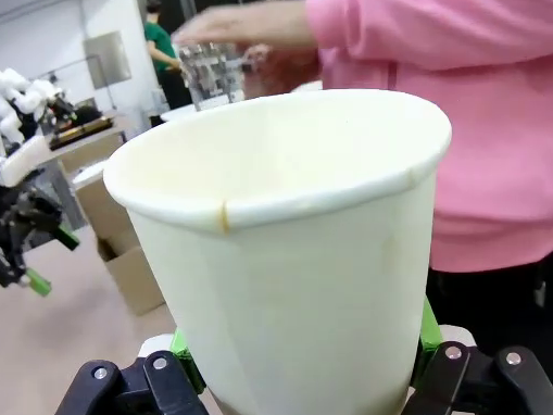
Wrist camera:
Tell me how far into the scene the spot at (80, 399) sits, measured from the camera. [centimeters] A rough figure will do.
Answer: 8 centimetres
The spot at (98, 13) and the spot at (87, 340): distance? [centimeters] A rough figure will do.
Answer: 608 centimetres
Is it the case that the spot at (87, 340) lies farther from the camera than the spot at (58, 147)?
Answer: No
